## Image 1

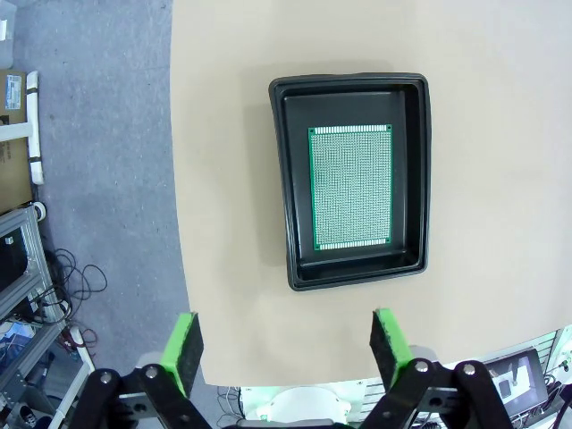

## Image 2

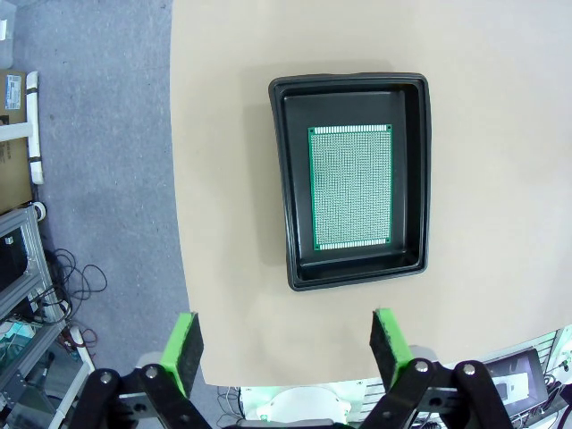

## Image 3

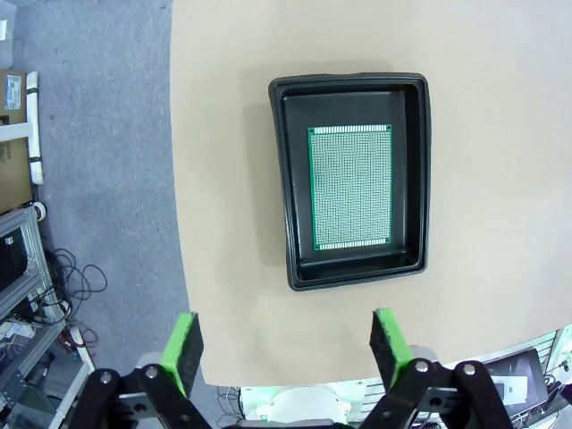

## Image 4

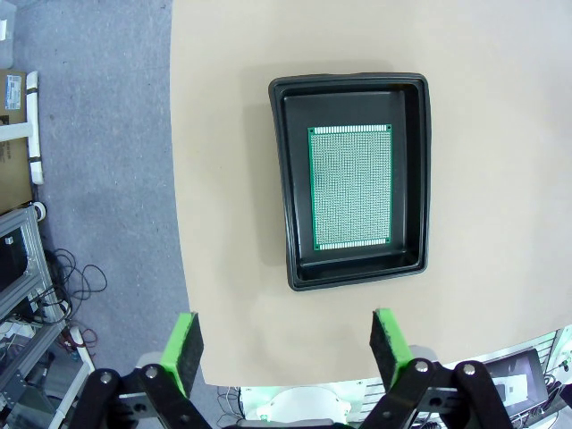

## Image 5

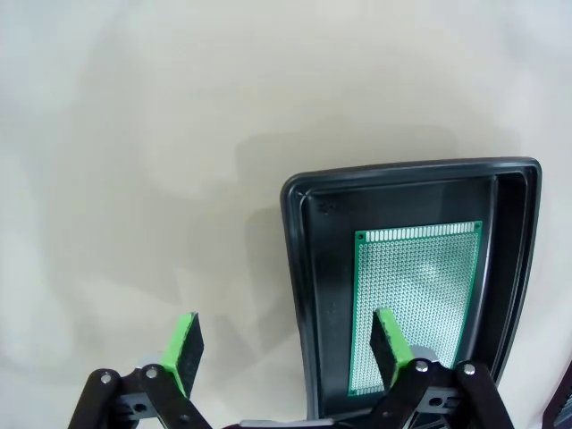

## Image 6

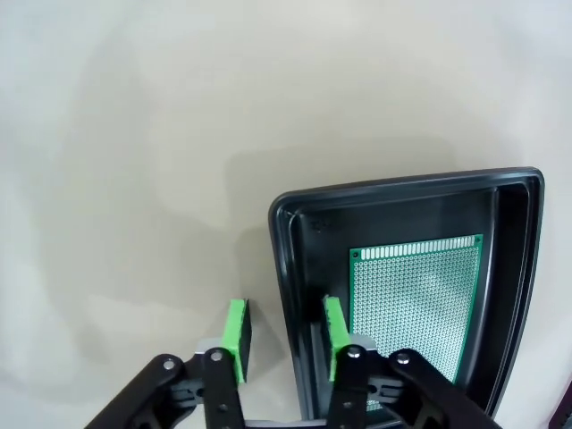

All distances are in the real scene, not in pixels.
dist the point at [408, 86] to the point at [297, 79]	5.5 cm
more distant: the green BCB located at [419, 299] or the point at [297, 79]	the green BCB located at [419, 299]
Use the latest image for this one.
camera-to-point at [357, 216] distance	15.3 cm
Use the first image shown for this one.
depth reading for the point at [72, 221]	118.8 cm
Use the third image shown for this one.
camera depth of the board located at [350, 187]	30.0 cm
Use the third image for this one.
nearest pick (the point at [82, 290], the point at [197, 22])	the point at [197, 22]
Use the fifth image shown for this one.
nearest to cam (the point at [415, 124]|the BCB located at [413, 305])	the point at [415, 124]
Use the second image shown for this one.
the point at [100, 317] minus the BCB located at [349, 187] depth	104.9 cm
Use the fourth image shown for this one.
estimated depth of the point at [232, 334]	34.7 cm
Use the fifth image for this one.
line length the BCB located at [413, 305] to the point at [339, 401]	8.6 cm
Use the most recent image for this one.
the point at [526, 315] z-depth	14.3 cm
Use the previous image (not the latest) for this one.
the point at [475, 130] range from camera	15.3 cm
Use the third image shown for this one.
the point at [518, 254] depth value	34.1 cm
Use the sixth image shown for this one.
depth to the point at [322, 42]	13.3 cm
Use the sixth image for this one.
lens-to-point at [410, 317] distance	16.9 cm
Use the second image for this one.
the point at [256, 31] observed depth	25.3 cm
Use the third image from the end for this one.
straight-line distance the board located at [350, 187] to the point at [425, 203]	7.3 cm
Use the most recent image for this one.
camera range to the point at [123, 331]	16.4 cm
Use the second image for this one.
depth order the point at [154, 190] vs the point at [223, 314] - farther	the point at [154, 190]
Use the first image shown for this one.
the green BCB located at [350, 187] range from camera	30.0 cm
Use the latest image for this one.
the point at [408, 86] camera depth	13.9 cm
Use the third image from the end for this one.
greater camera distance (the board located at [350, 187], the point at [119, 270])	the point at [119, 270]
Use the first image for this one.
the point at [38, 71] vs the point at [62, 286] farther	the point at [62, 286]
